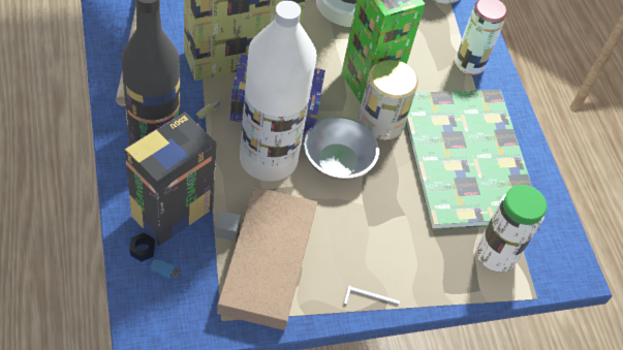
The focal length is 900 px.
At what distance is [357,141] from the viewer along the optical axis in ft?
4.492

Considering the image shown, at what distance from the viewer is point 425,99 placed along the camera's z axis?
4.689ft

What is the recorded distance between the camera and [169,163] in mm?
1129

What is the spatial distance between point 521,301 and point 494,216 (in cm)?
13.9

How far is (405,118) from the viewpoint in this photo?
4.483 feet

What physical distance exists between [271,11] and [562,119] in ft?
4.604

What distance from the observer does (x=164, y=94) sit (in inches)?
47.47

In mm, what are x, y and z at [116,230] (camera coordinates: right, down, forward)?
(-271, 77, 1251)

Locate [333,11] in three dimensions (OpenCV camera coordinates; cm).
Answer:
(3.6, -27.3, 150.0)

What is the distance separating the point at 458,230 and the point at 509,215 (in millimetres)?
150

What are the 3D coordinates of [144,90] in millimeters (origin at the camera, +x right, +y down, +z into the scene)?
(-221, -112, 1190)

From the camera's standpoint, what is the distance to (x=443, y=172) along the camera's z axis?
4.434ft

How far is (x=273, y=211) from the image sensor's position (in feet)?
4.143

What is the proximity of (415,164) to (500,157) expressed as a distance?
132mm

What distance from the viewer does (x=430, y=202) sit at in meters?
1.318

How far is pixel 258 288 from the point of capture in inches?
46.93
